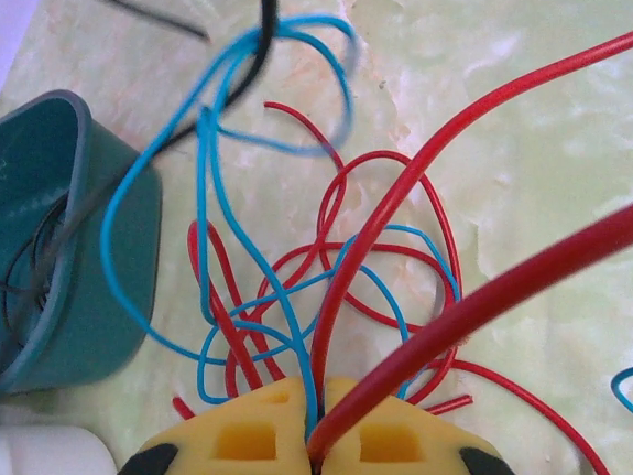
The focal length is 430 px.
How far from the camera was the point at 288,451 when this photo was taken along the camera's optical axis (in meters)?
0.063

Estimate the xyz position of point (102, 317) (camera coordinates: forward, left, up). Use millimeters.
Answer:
(202, 101, -38)

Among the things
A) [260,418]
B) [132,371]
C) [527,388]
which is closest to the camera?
[260,418]

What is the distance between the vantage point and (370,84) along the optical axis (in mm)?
220

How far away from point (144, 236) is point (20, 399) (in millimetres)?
144

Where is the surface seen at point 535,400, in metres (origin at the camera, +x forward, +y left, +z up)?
(0.143, -0.073, -0.054)

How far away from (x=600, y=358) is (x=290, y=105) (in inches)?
7.32

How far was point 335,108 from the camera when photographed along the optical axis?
226mm

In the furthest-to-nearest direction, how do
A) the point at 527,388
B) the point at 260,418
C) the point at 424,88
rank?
the point at 424,88 > the point at 527,388 > the point at 260,418

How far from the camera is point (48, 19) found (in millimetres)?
445

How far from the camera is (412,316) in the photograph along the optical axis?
0.173 metres

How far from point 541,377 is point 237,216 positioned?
0.519 feet

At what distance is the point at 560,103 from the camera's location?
0.564 ft

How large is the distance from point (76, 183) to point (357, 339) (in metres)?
0.144

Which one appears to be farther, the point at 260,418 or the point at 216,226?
the point at 216,226

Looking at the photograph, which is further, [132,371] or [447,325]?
[132,371]

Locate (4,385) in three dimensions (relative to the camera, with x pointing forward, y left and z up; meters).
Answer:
(0.175, 0.128, -0.061)

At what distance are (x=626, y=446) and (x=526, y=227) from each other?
0.076 metres

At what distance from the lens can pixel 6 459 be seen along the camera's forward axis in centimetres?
16.3

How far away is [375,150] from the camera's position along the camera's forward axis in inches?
8.10

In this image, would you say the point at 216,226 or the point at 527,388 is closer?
the point at 527,388

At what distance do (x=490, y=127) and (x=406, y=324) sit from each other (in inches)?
3.54

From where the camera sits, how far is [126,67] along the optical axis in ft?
1.115
